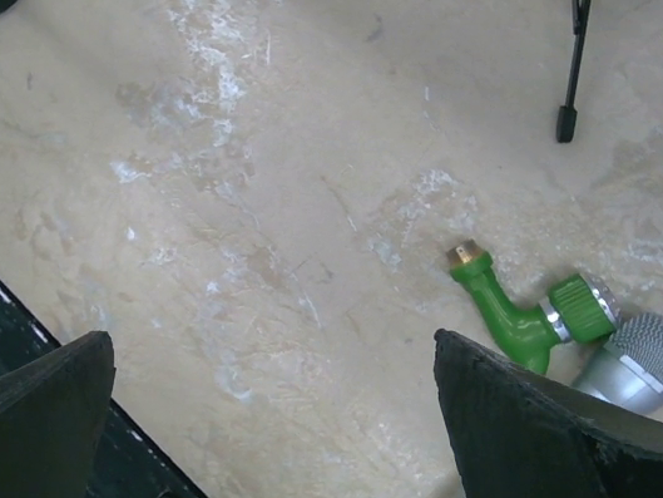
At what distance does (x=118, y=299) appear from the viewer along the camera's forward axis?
40.7 centimetres

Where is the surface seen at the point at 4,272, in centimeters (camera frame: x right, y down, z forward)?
(-26.8, 2.0, 42.0)

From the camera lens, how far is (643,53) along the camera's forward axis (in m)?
0.35

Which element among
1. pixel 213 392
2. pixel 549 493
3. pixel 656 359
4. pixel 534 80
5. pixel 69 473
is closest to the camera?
pixel 549 493

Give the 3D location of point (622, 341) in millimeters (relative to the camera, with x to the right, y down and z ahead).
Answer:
(165, 53, 327)

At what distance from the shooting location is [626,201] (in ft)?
1.17

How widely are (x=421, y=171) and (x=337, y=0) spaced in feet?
0.43

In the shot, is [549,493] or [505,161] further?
[505,161]

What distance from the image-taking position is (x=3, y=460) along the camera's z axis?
0.08m

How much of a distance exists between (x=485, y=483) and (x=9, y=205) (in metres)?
0.43

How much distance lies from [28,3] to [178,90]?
0.15 meters

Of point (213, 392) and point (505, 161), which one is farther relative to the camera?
point (213, 392)

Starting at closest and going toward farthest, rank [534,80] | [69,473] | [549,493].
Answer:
1. [549,493]
2. [69,473]
3. [534,80]

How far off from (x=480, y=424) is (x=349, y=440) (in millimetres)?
289

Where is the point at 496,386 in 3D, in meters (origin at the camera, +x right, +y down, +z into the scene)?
(0.032, 0.027, 0.108)

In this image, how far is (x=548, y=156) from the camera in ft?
1.18

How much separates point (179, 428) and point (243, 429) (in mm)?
51

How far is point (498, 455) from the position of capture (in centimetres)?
10.8

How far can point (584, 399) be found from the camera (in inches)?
3.93

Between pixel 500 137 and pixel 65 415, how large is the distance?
0.32 m

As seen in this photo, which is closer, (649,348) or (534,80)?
(649,348)

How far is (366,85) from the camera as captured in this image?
14.74 inches

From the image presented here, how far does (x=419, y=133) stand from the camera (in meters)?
0.37
